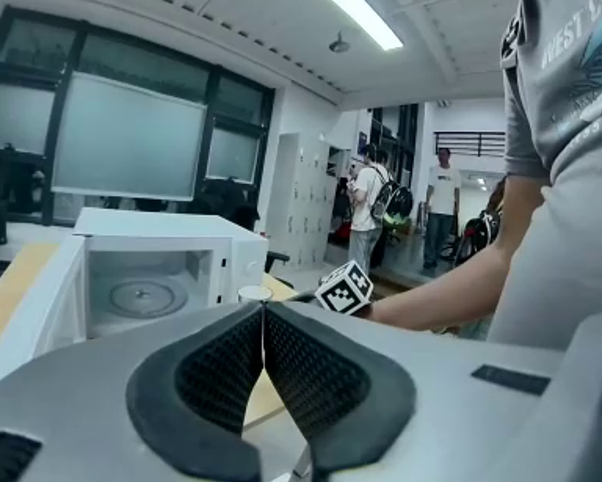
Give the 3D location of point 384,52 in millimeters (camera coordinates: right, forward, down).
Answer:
(1118, 2271, -2200)

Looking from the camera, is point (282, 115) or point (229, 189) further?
point (282, 115)

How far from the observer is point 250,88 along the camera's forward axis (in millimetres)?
2890

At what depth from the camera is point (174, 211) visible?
107.35 inches

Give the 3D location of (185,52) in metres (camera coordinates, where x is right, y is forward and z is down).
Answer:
(-1.351, 2.040, -2.232)

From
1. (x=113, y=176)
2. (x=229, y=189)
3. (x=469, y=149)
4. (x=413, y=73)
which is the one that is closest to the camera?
(x=229, y=189)

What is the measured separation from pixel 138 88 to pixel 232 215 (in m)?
2.025

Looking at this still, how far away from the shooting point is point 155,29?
153.2cm

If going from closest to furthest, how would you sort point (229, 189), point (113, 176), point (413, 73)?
point (229, 189), point (113, 176), point (413, 73)

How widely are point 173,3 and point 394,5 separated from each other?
2273mm

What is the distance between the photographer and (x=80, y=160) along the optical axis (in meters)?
1.749

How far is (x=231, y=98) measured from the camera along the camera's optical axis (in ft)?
9.037

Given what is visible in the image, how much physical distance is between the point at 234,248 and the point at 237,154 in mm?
2884

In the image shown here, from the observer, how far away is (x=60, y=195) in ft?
5.660

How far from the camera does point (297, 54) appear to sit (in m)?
2.531

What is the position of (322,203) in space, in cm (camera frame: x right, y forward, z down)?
(31.3, 342.4, -53.6)

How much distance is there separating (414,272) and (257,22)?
387.8 cm

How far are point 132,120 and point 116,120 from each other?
17.9cm

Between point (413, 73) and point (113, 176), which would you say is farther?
point (413, 73)

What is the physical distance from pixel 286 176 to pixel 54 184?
276.5cm

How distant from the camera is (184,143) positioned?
2.505 metres

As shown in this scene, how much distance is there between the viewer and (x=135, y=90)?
188.3cm

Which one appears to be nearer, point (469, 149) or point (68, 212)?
point (68, 212)
